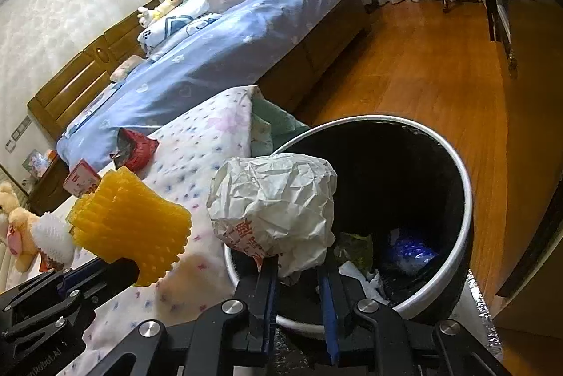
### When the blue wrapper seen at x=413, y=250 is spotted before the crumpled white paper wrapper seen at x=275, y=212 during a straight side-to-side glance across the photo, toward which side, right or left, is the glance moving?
left

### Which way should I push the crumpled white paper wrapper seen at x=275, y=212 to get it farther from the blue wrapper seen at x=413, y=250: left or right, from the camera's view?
left

